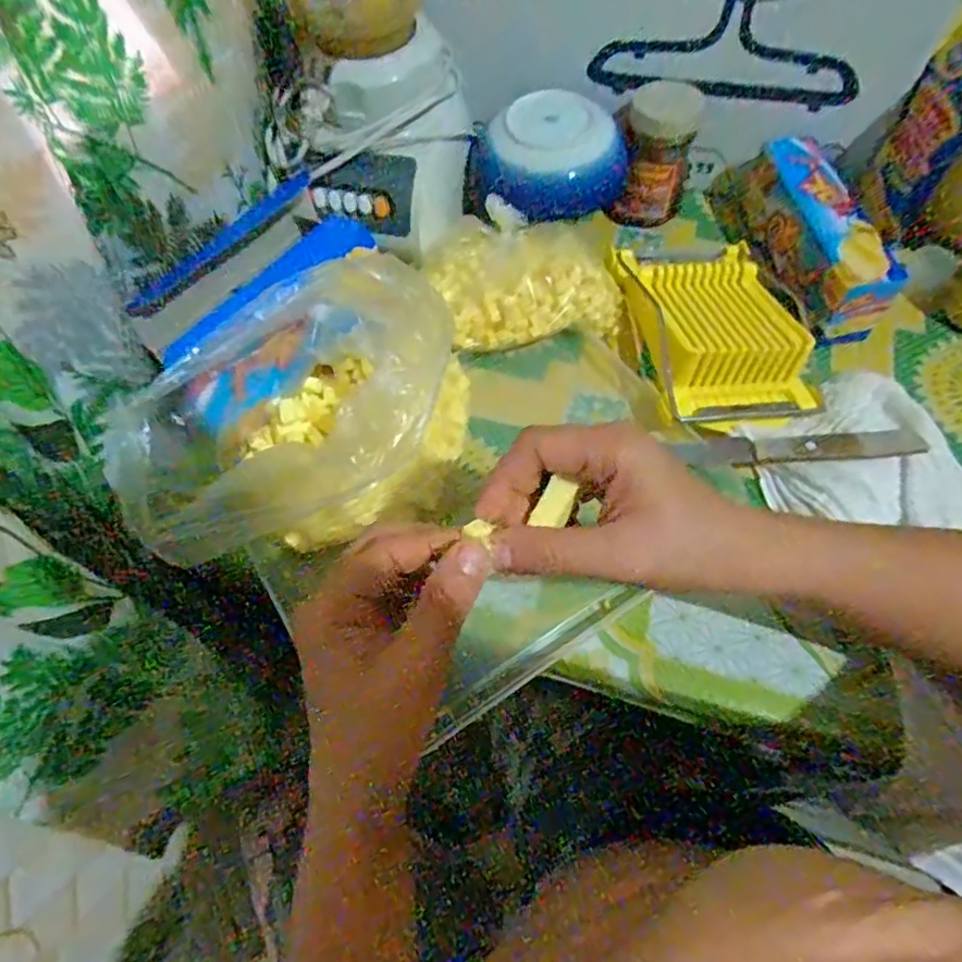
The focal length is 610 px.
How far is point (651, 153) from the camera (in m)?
0.496
